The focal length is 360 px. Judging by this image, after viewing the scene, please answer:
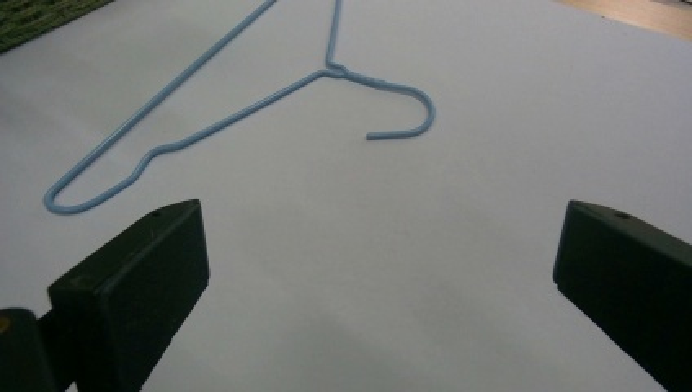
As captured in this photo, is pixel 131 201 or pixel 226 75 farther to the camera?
pixel 226 75

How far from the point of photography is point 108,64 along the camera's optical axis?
0.30m

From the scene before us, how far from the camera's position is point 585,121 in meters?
0.26

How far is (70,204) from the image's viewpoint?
9.03 inches

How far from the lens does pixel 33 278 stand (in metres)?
0.20

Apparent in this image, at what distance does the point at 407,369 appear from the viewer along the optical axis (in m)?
0.17

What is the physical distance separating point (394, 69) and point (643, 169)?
0.19m

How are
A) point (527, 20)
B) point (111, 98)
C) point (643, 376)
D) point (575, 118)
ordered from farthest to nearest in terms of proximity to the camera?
point (527, 20), point (111, 98), point (575, 118), point (643, 376)

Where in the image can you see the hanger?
(333, 69)

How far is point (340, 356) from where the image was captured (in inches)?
7.01

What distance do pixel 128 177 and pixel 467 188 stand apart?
0.739ft

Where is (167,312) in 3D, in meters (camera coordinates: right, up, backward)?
(-0.037, -0.024, -0.072)

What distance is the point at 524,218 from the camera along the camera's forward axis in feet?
0.71

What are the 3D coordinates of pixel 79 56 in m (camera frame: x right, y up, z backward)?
(-0.235, 0.123, -0.311)

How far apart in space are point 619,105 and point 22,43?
0.51 m

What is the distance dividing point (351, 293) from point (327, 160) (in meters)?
0.09

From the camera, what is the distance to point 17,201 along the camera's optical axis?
9.10 inches

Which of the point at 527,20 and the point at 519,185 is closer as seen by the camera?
the point at 519,185
